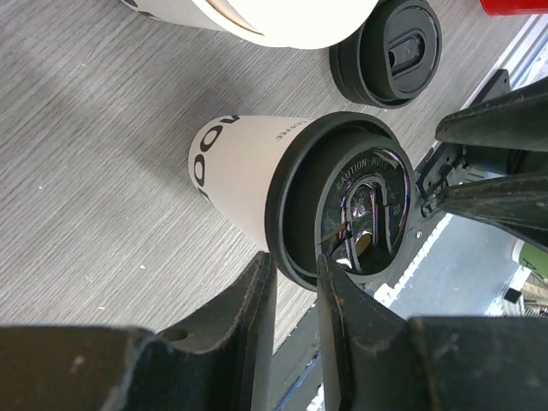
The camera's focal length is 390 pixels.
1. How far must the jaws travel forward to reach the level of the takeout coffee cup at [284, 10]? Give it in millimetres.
43 mm or so.
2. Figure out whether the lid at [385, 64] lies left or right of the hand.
Right.
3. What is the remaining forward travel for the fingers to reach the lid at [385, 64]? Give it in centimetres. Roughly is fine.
It's 18 cm.
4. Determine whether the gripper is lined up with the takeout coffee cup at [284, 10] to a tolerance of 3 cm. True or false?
false
